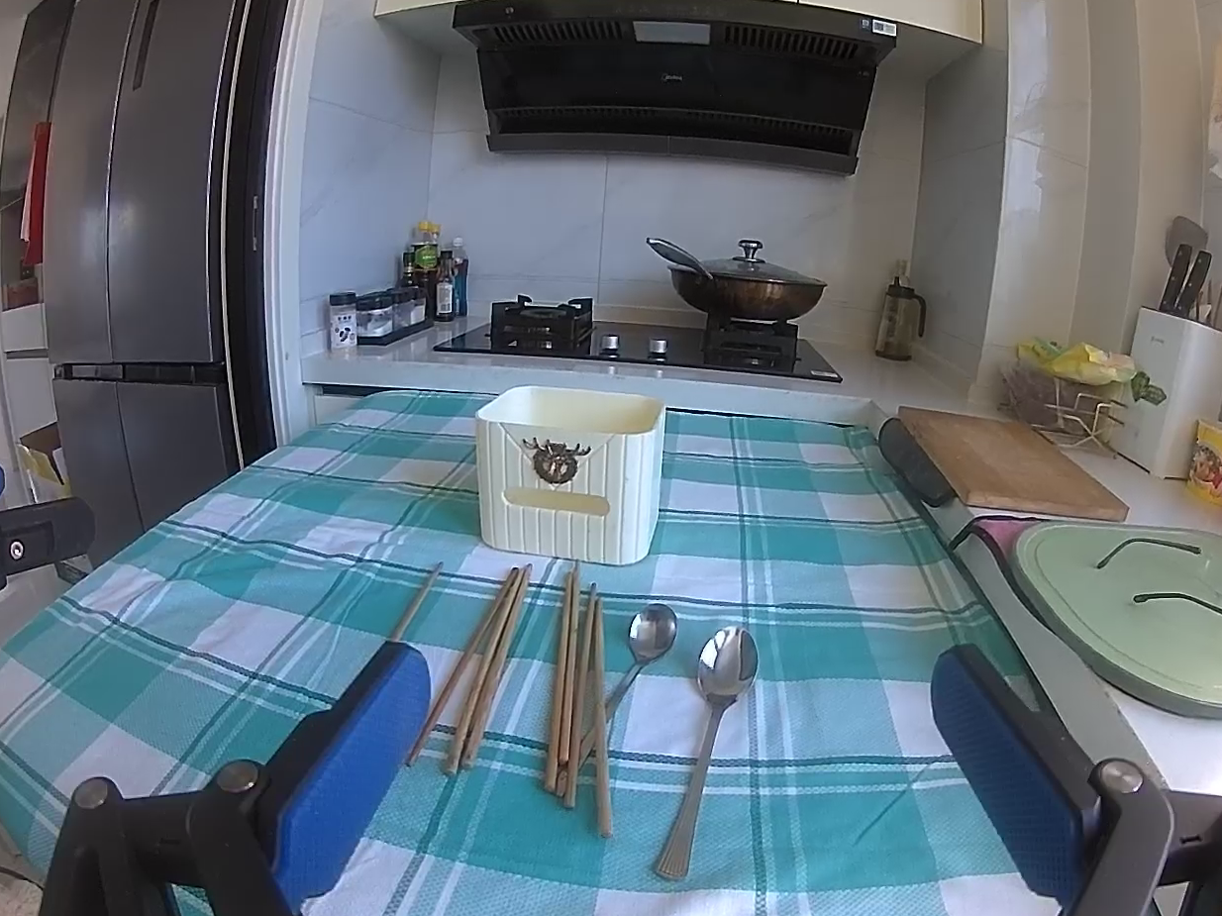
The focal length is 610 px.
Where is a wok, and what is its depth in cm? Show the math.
Pixel: (746, 287)
Opposite edges: (671, 278), (824, 282)
Span in the image = √((824 − 671)² + (282 − 278)²) = 153 px
Physical span ≈ 29.1 cm
Distance = focal length × physical span / span in the image = 610 × 29.1 / 153 = 116.0 cm
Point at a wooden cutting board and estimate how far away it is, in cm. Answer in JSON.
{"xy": [993, 461], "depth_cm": 63.2}
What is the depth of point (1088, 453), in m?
0.778
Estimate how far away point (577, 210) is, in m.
1.388
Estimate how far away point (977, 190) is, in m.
0.984
